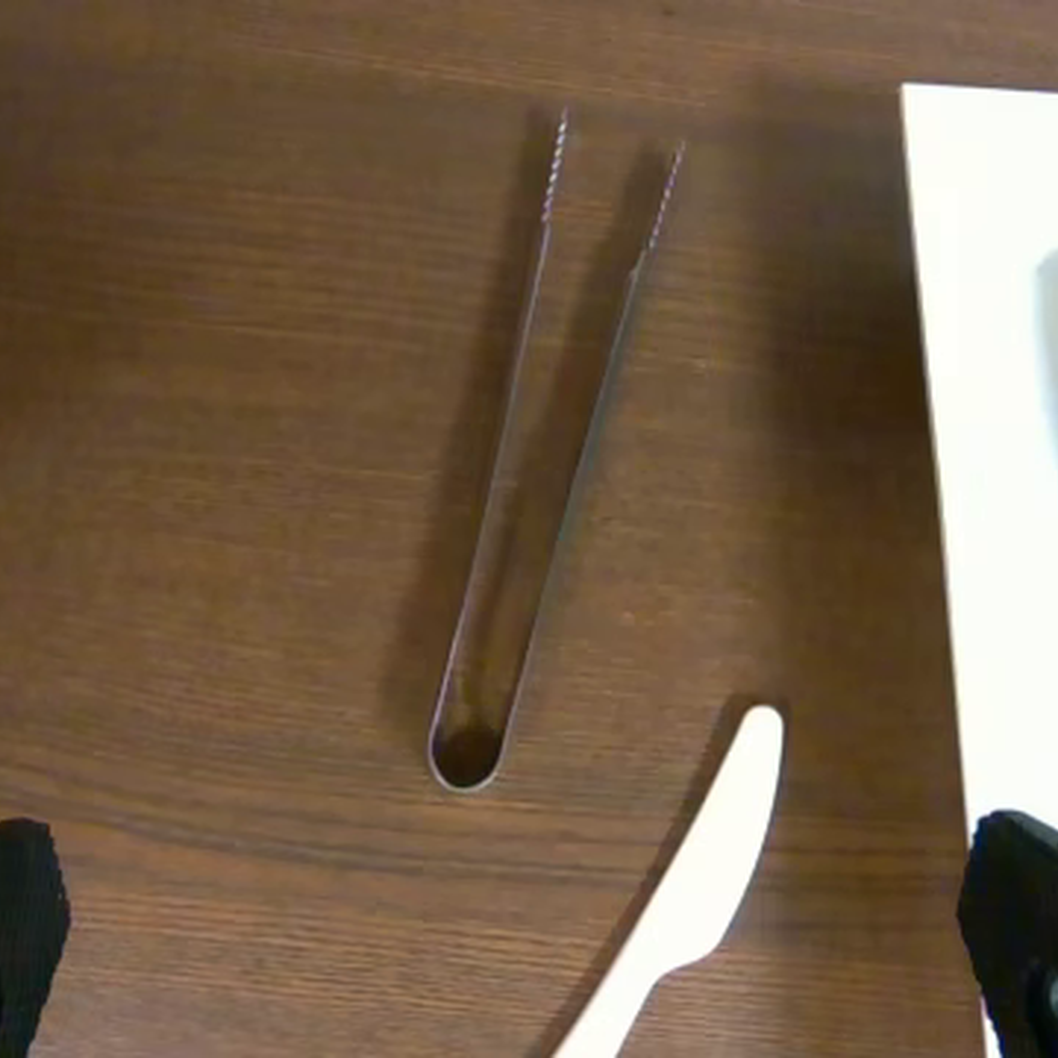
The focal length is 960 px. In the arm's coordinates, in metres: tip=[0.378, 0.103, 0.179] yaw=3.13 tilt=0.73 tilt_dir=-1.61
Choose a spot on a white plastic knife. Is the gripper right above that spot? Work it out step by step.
White plastic knife: pixel (695, 894)
Where the gripper would land: (498, 823)
Error right in the picture ≈ 0.057 m
Error up in the picture ≈ -0.019 m
Picture right, in the arm's axes = (cos(yaw), sin(yaw)) = (cos(3.13), sin(3.13)) = (-1.000, 0.012)
Picture up, in the arm's axes = (-sin(yaw), cos(yaw)) = (-0.012, -1.000)
Move = error right × picture right + error up × picture up = 0.057 × (-1.000, 0.012) + (-0.019) × (-0.012, -1.000) = (-0.057, 0.020) m
Target = tip + move = (0.378, 0.103) + (-0.057, 0.020) = (0.321, 0.123) m
Length of the move = √((-0.057)² + 0.020²) = 0.060 m
Lined up (within 0.02 m)? 0.060 ≥ 0.02, so no
